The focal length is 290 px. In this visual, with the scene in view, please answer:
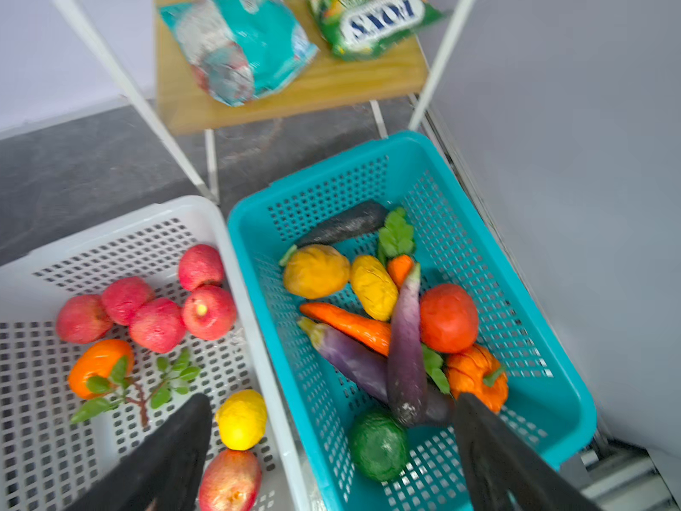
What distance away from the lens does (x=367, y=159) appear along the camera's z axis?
0.35 m

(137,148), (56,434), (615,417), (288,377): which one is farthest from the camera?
(137,148)

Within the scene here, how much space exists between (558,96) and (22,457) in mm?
649

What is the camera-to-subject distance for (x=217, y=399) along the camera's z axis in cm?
35.9

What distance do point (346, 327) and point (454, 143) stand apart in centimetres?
35.5

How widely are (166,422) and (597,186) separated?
0.41 meters

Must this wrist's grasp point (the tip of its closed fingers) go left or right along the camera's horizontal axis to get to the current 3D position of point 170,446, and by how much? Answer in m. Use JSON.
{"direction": "left", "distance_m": 0.038}

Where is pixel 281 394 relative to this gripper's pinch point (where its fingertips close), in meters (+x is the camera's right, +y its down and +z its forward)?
(-0.053, 0.078, 0.183)

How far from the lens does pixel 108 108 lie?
1.563ft

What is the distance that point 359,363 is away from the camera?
1.135ft

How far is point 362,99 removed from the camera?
0.997 feet

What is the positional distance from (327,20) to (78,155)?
0.45 metres

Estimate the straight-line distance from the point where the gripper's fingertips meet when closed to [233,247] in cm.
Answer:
24.6

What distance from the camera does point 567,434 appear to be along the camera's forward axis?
10.87 inches

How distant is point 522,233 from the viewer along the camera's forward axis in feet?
1.39

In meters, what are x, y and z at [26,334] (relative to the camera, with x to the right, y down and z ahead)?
(-0.348, 0.081, 0.309)

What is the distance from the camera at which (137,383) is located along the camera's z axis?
35.9cm

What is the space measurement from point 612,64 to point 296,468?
451 millimetres

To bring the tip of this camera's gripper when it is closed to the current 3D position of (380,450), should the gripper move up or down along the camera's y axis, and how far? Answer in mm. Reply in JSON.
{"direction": "down", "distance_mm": 142}

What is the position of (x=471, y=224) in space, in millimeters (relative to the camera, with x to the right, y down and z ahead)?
(147, -33, 327)

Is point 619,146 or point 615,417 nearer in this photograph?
point 619,146

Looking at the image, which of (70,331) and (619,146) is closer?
(619,146)

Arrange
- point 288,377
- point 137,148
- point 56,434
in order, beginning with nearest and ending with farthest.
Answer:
1. point 288,377
2. point 56,434
3. point 137,148

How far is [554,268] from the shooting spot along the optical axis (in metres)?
0.39

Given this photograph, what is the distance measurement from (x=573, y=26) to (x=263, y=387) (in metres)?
0.45

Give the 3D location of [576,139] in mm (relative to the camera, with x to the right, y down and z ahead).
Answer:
(256, -119, 315)
